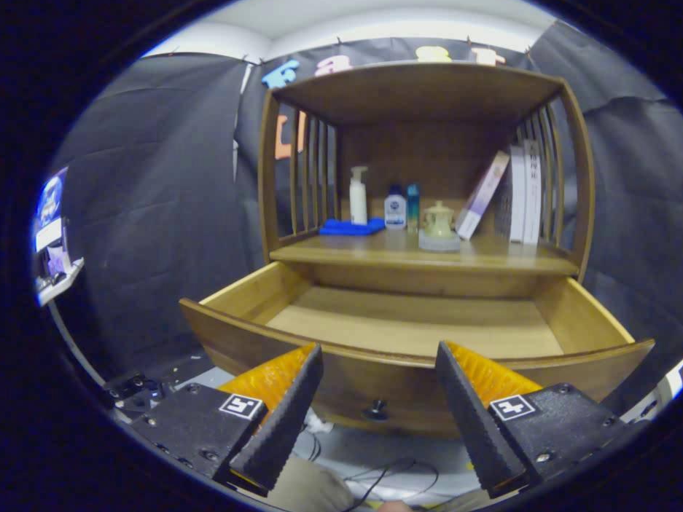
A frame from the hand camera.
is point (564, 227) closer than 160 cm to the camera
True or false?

True.

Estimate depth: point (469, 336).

29.8 cm.

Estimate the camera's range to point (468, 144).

51.2 cm.

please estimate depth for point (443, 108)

41.3 cm.

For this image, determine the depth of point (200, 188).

94.8 cm.

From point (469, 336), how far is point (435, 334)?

5.5 cm.

